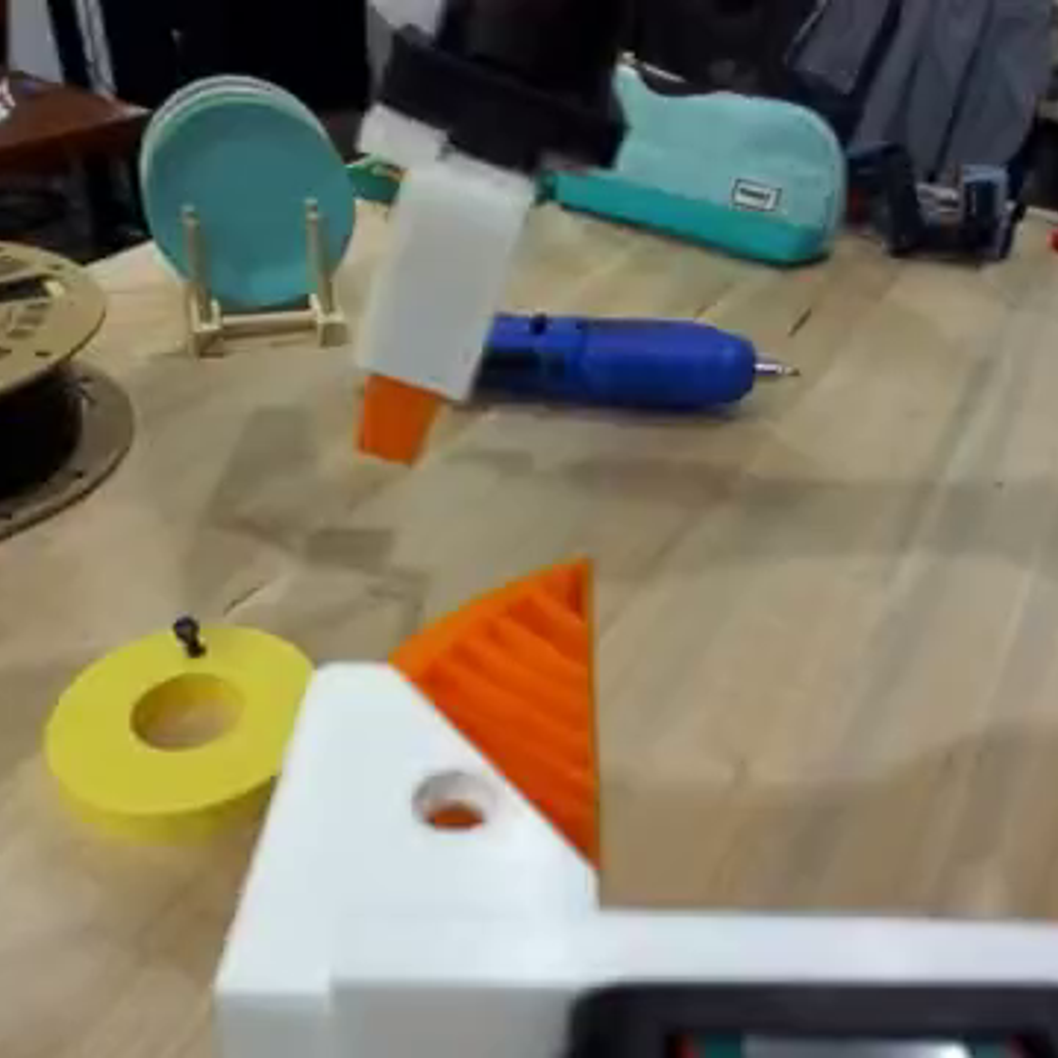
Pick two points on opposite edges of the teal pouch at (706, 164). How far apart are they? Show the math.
True size ≈ 10.4 cm
Endpoints: (685, 240), (726, 93)
Size in the image = sqrt((726 - 685)^2 + (240 - 93)^2) = 153 px
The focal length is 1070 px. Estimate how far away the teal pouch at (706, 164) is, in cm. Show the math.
Distance from the camera = focal length * true size / size in the image = 1070 * 10.4 / 153 = 72.7 cm
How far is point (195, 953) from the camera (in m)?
0.308
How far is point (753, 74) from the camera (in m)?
1.790
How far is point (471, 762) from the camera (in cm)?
13.6
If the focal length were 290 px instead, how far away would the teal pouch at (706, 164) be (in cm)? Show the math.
Distance from the camera = focal length * true size / size in the image = 290 * 10.4 / 153 = 19.7 cm
